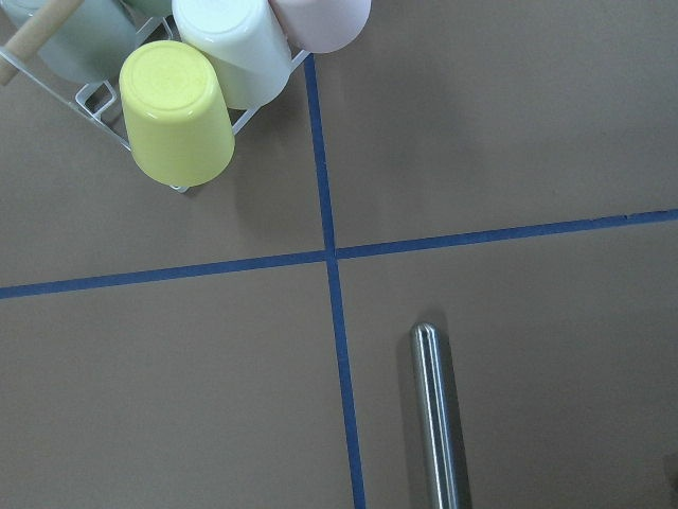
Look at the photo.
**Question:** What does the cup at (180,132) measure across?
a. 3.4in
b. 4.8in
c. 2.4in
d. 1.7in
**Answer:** c

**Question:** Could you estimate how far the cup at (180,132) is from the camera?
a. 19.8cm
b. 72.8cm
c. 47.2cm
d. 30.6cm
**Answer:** d

